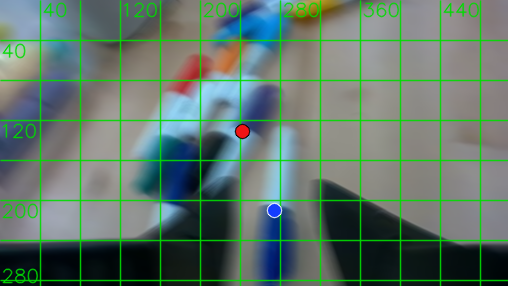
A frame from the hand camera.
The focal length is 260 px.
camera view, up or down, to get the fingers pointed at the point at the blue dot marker down
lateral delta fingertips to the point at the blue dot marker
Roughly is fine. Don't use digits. one millimetre left
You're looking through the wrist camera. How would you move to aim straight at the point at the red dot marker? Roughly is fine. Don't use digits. nineteen millimetres left / ten millimetres up
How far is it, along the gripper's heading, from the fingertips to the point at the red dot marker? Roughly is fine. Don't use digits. fifty-four millimetres
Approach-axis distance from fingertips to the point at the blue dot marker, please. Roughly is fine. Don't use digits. seventeen millimetres
